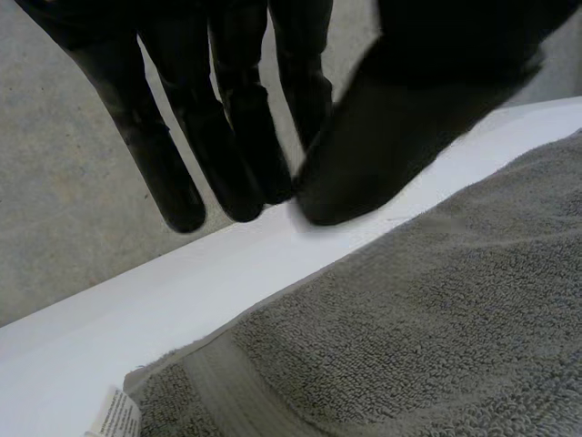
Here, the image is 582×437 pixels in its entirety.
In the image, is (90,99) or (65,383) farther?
(90,99)

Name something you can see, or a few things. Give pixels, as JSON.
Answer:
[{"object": "towel", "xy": [436, 345]}, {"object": "white label", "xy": [113, 418]}]

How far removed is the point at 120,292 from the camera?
1.658 ft

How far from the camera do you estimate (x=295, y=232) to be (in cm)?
53.6

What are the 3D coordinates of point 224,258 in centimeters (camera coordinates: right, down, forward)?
(-10.0, 5.4, 52.9)

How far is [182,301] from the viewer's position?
0.439 metres

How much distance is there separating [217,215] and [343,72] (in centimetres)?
38.3

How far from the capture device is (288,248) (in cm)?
49.4

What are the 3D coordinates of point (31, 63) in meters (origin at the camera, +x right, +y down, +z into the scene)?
(-0.358, -0.218, 0.487)

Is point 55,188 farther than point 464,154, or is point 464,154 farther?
point 464,154

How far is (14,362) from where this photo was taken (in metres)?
0.405

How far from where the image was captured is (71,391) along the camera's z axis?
1.090 feet

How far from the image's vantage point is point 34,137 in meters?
0.498

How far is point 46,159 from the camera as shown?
508 mm

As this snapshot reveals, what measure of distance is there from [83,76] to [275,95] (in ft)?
1.011

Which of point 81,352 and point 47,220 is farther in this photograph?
point 47,220

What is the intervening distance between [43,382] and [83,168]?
1.000 ft

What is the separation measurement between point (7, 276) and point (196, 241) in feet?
0.882
